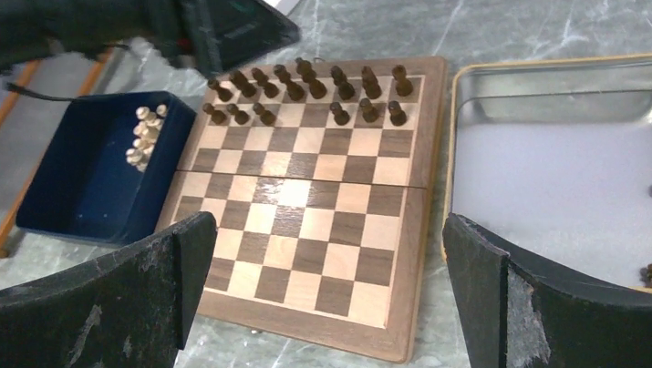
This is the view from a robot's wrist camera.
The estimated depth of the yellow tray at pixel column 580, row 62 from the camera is 12.0 inches.
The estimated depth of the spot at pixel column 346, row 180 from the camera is 14.8 inches.
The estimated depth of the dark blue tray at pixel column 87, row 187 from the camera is 21.4 inches.
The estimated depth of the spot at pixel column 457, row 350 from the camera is 12.3 inches.
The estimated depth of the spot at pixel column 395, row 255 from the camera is 13.1 inches.
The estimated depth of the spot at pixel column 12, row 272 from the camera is 21.2 inches.
